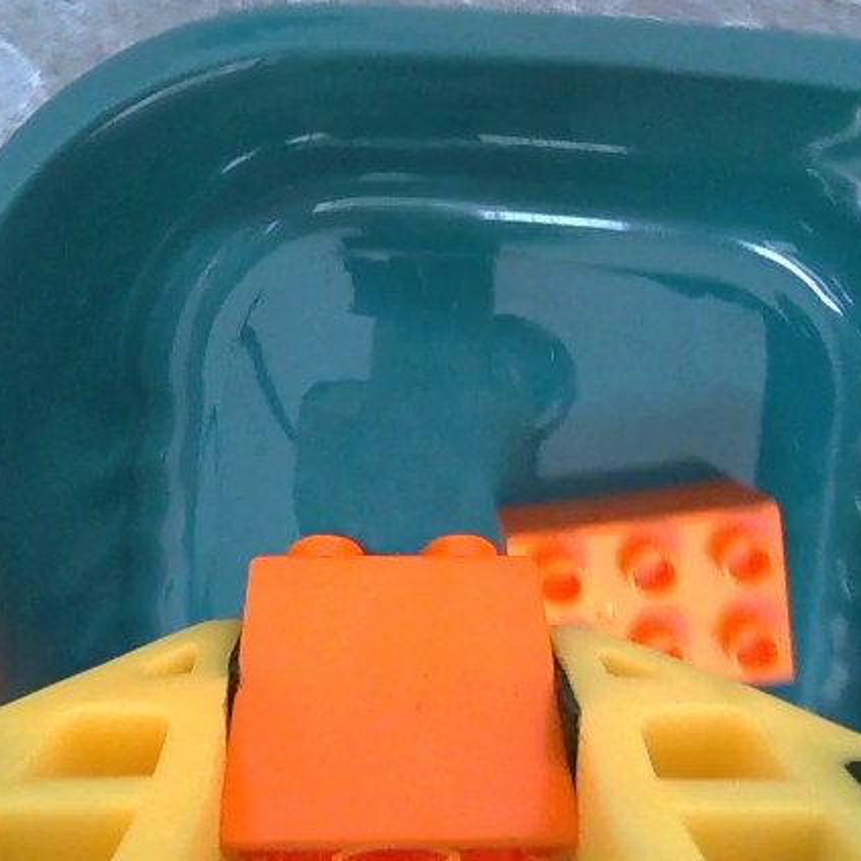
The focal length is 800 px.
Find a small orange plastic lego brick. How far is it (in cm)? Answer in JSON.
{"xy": [395, 723], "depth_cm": 7.1}
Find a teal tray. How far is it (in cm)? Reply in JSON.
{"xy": [379, 275], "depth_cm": 15.3}
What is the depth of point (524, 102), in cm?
10.6
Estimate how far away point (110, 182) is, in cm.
10.5
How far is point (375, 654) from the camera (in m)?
0.07
